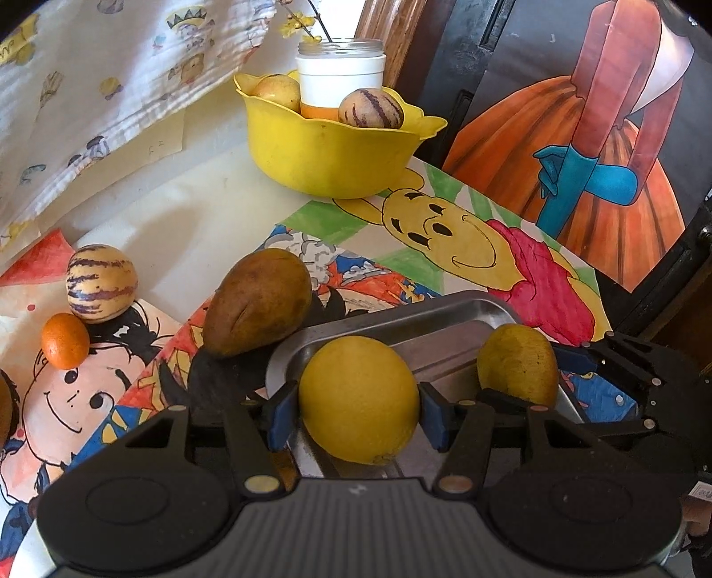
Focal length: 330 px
**Given the yellow fruit at (277,91) and the white cup at (341,76), return the one closer to the camera.**
the white cup

**I need to know: is the brown mango at (258,303) nearer the camera than the round yellow lemon at (358,398) is?**
no

**Judging by depth only, is the striped pepino melon at (101,282) nearer to the viewer than the spot at pixel (466,371)?**
yes

